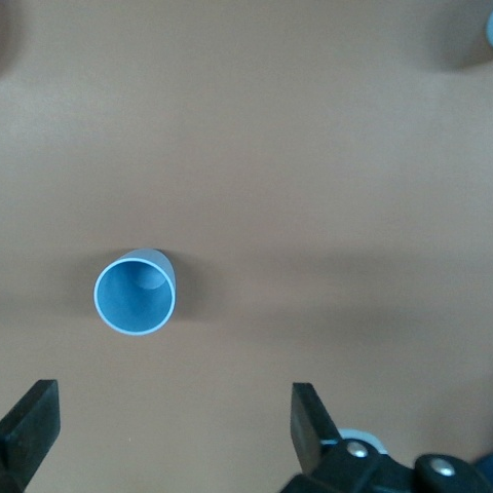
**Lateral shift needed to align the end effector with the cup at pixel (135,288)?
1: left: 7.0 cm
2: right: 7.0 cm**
1: left: 7.0 cm

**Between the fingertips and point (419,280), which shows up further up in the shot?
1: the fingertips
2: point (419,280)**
2: point (419,280)

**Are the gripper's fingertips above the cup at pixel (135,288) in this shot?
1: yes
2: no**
2: no

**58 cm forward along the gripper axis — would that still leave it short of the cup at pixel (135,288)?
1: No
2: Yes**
1: No

